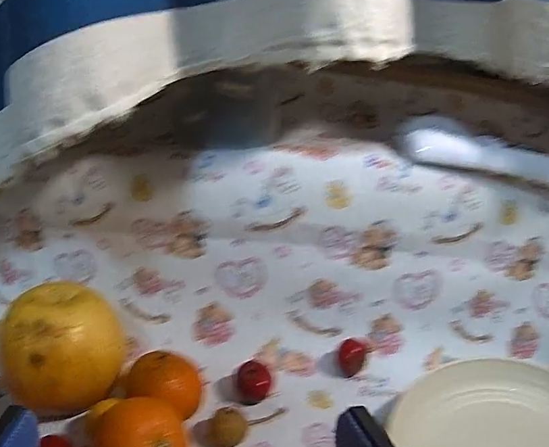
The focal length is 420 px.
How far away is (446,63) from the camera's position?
0.390 meters

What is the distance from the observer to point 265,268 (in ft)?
0.960

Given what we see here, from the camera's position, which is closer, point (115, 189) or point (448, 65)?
point (115, 189)

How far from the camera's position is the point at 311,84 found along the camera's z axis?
37.2 centimetres

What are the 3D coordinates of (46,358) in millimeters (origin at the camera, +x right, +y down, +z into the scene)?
(-124, 72, 193)

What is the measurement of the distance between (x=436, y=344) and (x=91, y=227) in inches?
10.96

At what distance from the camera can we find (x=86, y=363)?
206 mm

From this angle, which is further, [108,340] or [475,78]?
[475,78]

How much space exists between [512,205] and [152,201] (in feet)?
0.844

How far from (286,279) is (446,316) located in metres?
0.130

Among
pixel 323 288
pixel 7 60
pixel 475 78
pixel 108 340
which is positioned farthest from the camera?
pixel 475 78

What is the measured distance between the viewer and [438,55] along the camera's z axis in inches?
11.39

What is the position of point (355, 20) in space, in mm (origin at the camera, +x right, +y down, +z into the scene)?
(45, -102, 190)

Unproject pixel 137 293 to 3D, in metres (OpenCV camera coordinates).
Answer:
(-0.105, 0.053, 0.302)

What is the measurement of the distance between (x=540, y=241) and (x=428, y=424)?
0.553ft

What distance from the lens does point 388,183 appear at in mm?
268

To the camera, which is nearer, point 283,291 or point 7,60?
point 7,60

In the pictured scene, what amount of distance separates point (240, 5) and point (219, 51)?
0.102 ft

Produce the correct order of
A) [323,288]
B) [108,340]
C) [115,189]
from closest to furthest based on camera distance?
[108,340], [115,189], [323,288]

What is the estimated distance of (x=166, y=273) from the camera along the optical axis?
296 millimetres

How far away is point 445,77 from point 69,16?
1.154ft

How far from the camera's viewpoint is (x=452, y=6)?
0.885 ft

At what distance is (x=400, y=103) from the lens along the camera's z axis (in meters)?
0.370
